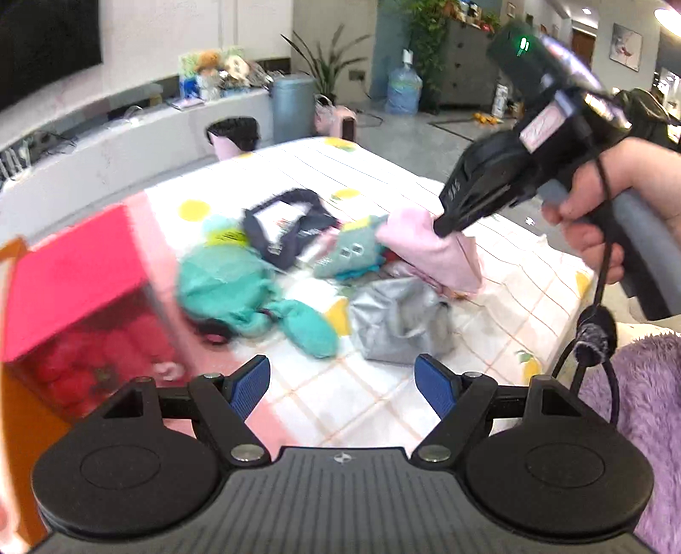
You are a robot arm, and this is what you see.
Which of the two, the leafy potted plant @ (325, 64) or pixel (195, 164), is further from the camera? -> Farther: the leafy potted plant @ (325, 64)
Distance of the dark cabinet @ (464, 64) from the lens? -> Depth: 7.2 feet.
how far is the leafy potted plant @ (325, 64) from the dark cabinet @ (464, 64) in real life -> Roughly 4.7 feet in a straight line.
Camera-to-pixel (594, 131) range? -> Roughly 0.4 feet from the viewpoint.
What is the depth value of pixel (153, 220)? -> Roughly 1.2 feet.
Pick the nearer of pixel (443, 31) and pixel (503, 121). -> Pixel (443, 31) is nearer.
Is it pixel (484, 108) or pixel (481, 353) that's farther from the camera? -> Pixel (484, 108) sits farther back.
